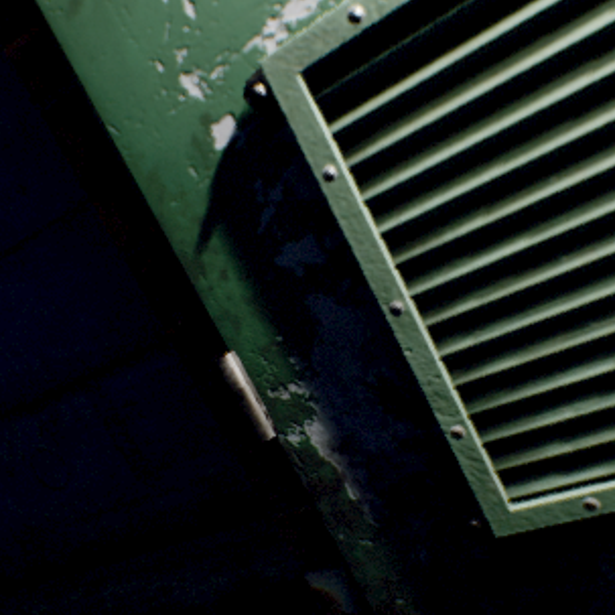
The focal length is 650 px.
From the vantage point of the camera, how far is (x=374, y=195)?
0.74m

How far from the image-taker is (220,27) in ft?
2.53

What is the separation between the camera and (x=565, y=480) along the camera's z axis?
76 centimetres

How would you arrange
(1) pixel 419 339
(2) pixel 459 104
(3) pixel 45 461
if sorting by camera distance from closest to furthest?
(2) pixel 459 104
(1) pixel 419 339
(3) pixel 45 461

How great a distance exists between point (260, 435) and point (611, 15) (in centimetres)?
63

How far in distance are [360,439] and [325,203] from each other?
32cm

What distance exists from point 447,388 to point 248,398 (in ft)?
0.91

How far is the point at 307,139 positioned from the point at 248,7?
0.53ft

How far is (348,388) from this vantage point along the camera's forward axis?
33.5 inches

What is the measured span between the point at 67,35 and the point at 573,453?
799 mm

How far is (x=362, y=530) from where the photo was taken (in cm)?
91

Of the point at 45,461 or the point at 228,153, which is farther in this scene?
the point at 45,461

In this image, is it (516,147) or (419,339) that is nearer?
(516,147)

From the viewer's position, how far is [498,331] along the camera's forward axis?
74cm

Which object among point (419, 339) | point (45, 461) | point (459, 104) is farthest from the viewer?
point (45, 461)

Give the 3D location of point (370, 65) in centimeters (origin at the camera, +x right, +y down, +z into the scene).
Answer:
(7, -25, 70)

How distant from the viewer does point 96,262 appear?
1.35 meters

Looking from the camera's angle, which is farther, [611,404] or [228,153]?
[228,153]

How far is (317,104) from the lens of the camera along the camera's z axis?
735 mm

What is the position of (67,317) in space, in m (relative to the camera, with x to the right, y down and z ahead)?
(-0.52, 0.03, 1.42)

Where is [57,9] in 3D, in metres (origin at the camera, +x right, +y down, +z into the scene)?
(-0.31, -0.36, 0.83)

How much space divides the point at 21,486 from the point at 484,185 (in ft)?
4.71

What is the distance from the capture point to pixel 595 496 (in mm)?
745
